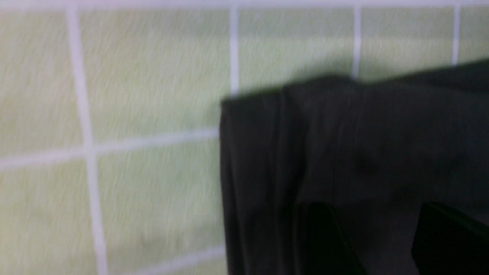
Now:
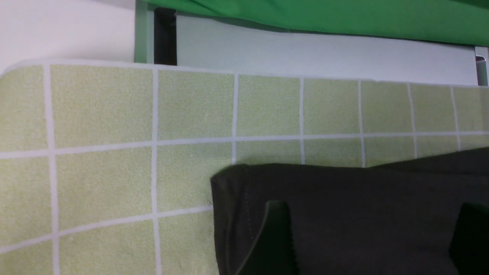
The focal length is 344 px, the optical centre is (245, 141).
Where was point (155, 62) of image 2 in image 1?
out of view
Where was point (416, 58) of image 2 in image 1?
out of view
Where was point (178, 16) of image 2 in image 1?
out of view
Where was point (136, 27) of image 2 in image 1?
out of view
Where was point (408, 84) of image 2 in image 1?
out of view
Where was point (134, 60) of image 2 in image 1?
out of view
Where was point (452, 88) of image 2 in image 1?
out of view
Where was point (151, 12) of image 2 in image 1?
out of view
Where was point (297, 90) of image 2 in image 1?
out of view
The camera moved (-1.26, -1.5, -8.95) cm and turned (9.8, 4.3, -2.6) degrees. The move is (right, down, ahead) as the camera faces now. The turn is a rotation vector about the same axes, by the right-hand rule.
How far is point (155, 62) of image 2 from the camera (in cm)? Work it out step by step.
Match in image 1: out of view, so can't triangulate
Estimated depth ≈ 19.3 cm
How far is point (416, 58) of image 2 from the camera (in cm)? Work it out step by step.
Match in image 1: out of view, so can't triangulate
Estimated depth ≈ 26.9 cm
